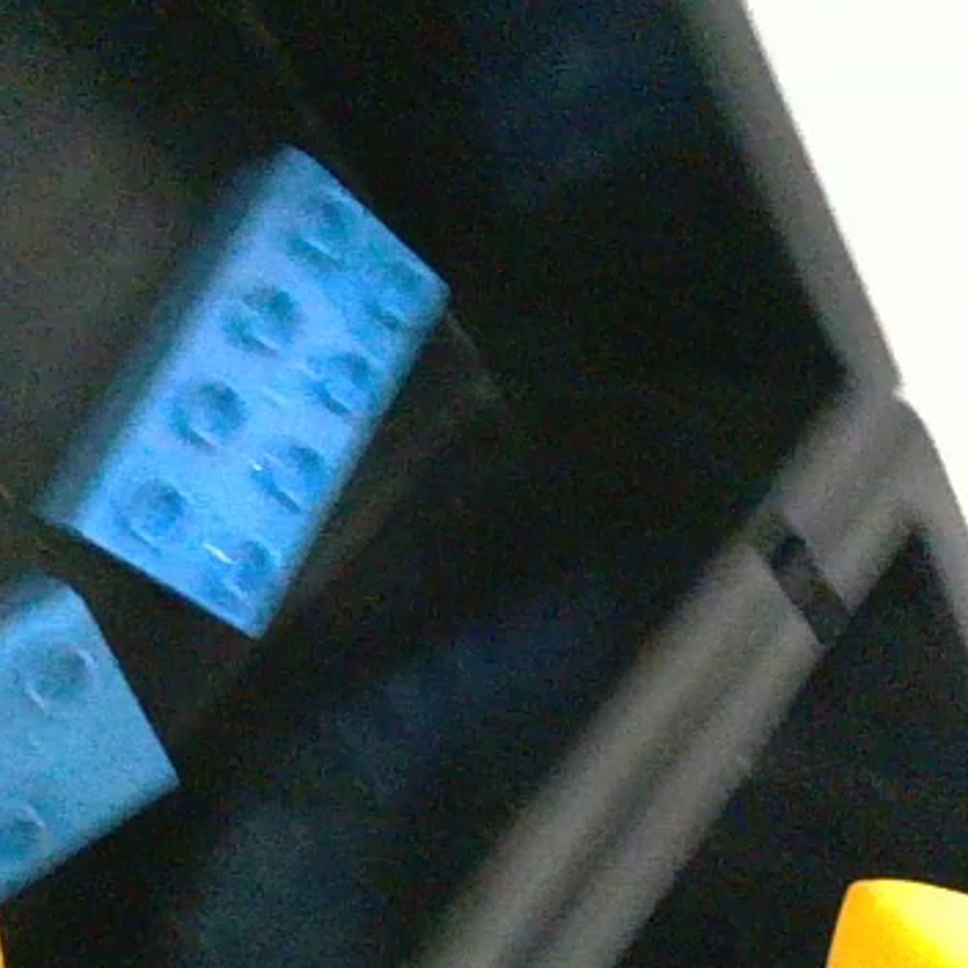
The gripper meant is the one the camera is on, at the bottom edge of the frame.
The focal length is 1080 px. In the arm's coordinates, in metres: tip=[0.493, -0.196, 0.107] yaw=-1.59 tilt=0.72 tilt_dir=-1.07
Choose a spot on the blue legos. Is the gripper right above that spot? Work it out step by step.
Blue legos: pixel (248, 397)
Spot straight below the gripper: (113, 733)
Error right in the picture ≈ 0.023 m
Error up in the picture ≈ 0.045 m
Picture right, in the arm's axes = (cos(yaw), sin(yaw)) = (cos(-1.59), sin(-1.59)) = (-0.019, -1.000)
Picture up, in the arm's axes = (-sin(yaw), cos(yaw)) = (1.000, -0.019)
Move = error right * picture right + error up * picture up = 0.023 * (-0.019, -1.000) + 0.045 * (1.000, -0.019) = (0.045, -0.024) m
New position = tip + move = (0.493, -0.196) + (0.045, -0.024) = (0.538, -0.220) m
Distance to move = sqrt(0.045^2 + (-0.024)^2) = 0.051 m
Lined up (within 0.02 m)? 0.051 >= 0.02, so no
